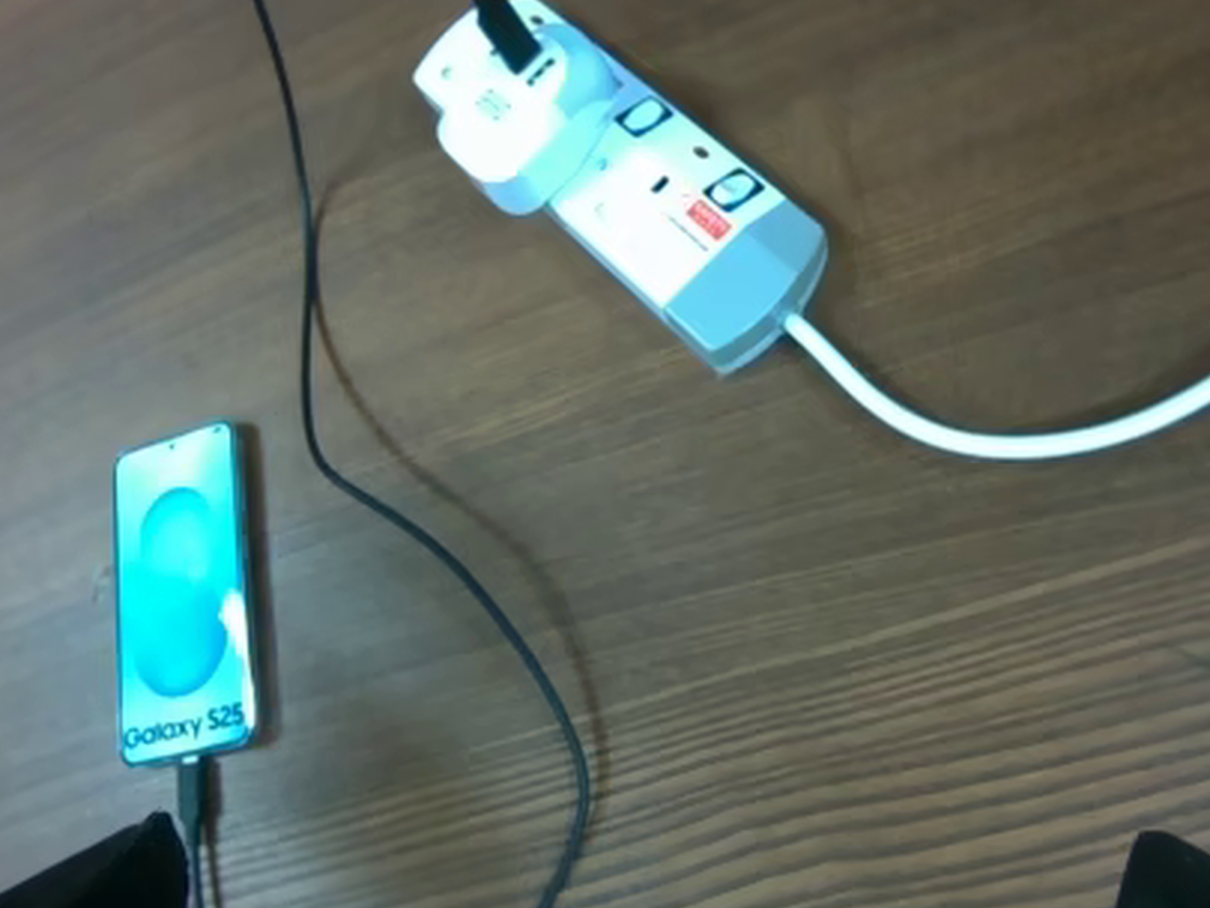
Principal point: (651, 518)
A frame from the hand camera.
<question>quick one: x, y, z of the phone from the camera in inches? axes x right, y down, z forward.</question>
<answer>(-7.9, 1.6, 16.4)</answer>
<question>how far is the black connector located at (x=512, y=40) from the camera along each axis (x right, y down, z forward)? give three numbers in inches.</question>
<answer>(-2.0, -7.0, 14.1)</answer>
